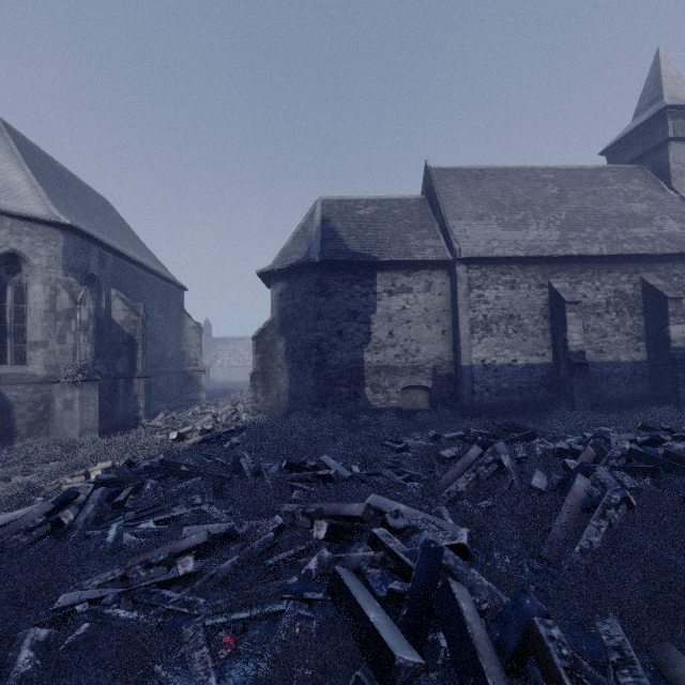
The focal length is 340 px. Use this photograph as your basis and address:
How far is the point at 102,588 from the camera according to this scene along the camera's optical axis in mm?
3682

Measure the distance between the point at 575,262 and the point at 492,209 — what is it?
458 cm

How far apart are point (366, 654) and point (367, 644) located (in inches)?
2.2

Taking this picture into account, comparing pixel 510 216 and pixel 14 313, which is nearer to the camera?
pixel 14 313

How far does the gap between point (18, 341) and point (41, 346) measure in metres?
0.70

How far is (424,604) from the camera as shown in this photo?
2.90 meters

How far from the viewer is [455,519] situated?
14.9ft

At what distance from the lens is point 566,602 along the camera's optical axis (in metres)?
3.25

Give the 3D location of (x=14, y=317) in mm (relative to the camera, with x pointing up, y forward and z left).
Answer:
(814, 11078, 10611)

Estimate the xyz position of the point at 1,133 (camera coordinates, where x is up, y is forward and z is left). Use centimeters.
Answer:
(765, 1252, 1246)

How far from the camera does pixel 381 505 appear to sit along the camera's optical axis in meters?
4.90

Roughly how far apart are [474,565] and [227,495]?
471 centimetres

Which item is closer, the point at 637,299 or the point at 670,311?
the point at 670,311

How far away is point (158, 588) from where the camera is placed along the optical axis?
3789 millimetres

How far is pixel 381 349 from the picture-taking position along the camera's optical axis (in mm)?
15250

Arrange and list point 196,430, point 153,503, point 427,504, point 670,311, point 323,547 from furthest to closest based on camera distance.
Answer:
point 670,311
point 196,430
point 153,503
point 427,504
point 323,547

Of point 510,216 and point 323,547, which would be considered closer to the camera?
point 323,547

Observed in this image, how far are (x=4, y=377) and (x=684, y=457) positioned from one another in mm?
17217

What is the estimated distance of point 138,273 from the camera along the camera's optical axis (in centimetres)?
1659

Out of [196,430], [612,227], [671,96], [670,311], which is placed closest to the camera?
[196,430]

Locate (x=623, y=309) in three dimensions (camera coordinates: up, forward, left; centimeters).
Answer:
(145, 1523, -1250)

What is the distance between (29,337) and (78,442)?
388 cm

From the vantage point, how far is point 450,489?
5859 mm
